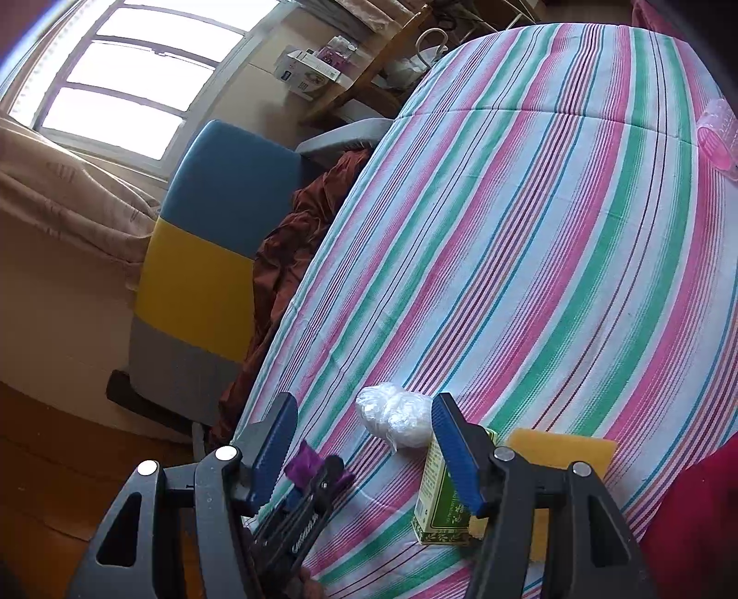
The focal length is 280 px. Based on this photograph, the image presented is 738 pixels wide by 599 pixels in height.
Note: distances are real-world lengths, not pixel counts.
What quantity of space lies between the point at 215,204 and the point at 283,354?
648 mm

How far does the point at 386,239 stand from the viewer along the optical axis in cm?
28.9

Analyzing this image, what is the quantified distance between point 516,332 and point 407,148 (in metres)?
0.274

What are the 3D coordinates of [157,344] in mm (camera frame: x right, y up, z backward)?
(-781, -89, -867)

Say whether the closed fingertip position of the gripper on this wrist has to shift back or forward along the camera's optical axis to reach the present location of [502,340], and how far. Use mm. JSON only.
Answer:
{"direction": "forward", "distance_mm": 36}

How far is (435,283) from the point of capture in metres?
0.224

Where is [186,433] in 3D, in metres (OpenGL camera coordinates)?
(-0.867, -0.549, -1.114)

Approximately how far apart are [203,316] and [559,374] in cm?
99.7

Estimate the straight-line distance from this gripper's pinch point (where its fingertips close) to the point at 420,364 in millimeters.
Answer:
94

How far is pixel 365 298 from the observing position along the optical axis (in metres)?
0.290

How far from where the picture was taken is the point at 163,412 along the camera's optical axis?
1.042m

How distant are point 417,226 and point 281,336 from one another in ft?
0.877

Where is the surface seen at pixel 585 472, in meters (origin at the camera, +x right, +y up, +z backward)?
(0.066, -0.045, -0.056)

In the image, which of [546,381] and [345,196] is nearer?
[546,381]

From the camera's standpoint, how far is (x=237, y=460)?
0.231 feet

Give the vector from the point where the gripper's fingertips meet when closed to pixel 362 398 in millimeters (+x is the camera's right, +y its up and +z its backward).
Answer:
(-2, -20, -72)

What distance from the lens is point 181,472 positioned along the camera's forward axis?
65 mm

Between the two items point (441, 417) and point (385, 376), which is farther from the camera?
point (385, 376)

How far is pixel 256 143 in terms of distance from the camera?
72.0cm

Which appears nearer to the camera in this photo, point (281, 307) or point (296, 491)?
point (296, 491)

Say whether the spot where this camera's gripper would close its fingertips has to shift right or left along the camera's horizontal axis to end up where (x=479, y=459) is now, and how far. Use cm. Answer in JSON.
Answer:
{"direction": "right", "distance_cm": 3.4}

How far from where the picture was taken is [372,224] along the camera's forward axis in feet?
1.039

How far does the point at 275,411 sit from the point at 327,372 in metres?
0.207

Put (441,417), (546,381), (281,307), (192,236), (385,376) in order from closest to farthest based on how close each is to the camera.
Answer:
(441,417), (546,381), (385,376), (281,307), (192,236)

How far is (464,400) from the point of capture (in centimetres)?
17.5

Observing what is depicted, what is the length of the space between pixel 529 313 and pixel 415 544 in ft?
0.591

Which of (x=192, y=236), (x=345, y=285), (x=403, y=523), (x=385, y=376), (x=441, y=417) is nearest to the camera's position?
(x=441, y=417)
